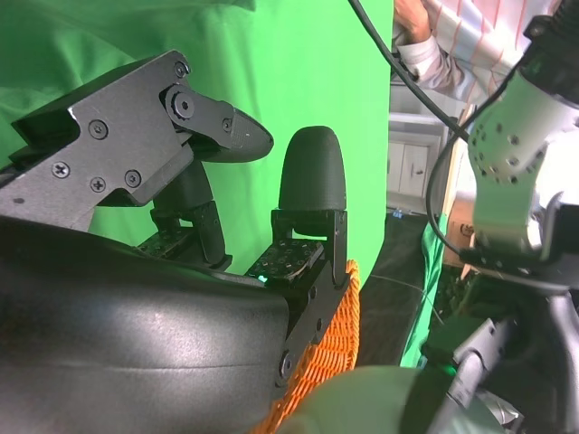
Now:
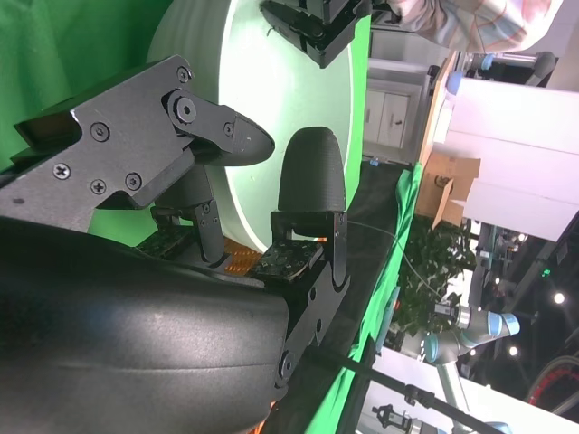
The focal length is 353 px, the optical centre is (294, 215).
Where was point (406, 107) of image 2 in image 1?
[426, 157]
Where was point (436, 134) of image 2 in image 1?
[458, 182]
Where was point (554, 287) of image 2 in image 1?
out of view
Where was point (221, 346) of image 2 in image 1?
moved
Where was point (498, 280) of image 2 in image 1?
hidden
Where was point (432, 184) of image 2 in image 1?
[458, 233]
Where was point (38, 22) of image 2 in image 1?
hidden
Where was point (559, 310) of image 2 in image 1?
out of view
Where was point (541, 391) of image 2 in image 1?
out of view
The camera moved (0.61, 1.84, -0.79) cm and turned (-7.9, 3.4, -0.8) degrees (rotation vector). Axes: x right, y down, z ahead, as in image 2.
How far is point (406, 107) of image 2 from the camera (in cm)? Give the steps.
In image 1: (426, 157)
Lens distortion: small
Corrected for the turn = (426, 157) rotated by (7.9, -3.4, 0.8) degrees = (408, 109)
Shift in x = 408 - 406 = 2 px, too small to triangulate
Depth ≈ 204.9 cm
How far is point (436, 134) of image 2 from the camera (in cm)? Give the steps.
In image 1: (458, 182)
Lens distortion: small
Corrected for the turn = (458, 182) rotated by (7.9, -3.4, 0.8) degrees = (437, 136)
Shift in y = 136 - 134 = 2 px, too small to triangulate
Depth ≈ 216.4 cm
